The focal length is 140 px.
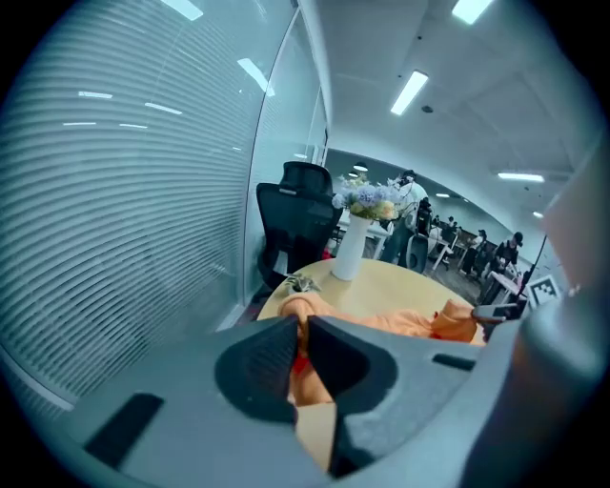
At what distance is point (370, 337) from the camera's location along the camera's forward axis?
0.06 metres

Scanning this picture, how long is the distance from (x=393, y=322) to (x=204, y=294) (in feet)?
2.63

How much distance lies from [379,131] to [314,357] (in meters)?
4.26

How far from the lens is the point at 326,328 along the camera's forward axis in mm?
84

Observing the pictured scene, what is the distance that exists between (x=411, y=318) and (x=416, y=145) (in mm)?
4276

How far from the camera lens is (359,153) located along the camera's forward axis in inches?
121.28

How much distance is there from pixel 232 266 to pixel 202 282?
243mm

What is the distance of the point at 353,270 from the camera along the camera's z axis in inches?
19.80

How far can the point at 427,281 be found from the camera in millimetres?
610

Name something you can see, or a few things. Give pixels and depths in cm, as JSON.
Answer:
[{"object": "black chair", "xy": [300, 218], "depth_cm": 75.4}]

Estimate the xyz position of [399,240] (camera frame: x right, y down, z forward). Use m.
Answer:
(1.148, -0.042, 1.500)

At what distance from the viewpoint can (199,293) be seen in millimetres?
591

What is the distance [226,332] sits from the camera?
6.6cm

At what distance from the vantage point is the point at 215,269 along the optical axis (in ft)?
2.24

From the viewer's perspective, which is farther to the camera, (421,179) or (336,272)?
(421,179)

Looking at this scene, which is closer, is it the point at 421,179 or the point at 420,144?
the point at 420,144

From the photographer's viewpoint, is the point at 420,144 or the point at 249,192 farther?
the point at 420,144

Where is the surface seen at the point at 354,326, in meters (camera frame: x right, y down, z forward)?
(0.033, 0.052, 0.080)
